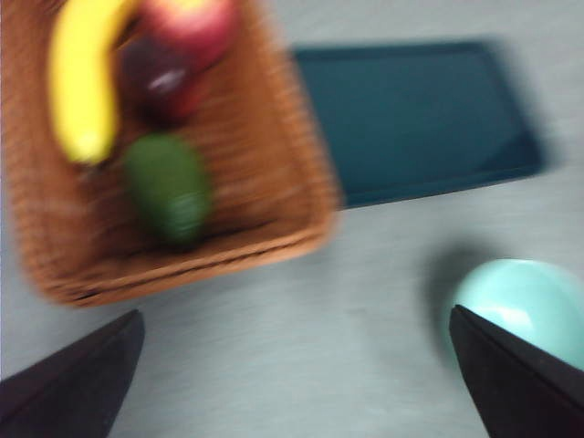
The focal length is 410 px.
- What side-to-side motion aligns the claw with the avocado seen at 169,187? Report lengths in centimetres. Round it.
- Left 9 centimetres
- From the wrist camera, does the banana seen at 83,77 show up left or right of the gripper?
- Left
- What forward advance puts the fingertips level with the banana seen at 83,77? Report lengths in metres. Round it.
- 0.20 metres
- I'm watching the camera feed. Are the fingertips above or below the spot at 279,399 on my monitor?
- Above
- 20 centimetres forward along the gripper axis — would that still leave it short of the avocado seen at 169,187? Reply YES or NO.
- NO
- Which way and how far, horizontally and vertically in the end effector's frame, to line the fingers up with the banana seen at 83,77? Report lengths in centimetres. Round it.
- Left 15 centimetres and up 6 centimetres
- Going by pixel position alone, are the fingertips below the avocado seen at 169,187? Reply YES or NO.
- YES
